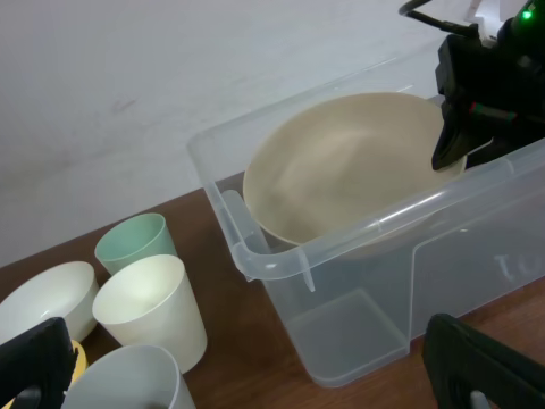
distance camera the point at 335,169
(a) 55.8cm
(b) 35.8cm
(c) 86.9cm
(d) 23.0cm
(b) 35.8cm
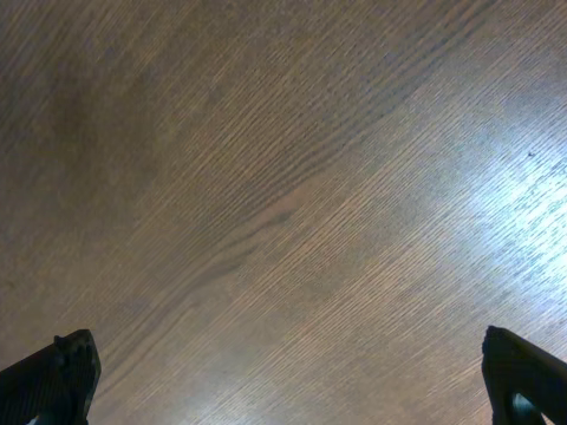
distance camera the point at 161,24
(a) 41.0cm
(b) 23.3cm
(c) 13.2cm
(b) 23.3cm
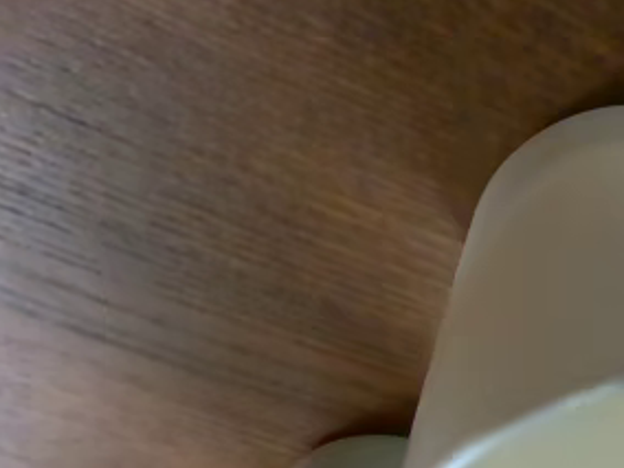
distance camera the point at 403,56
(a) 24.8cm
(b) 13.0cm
(b) 13.0cm
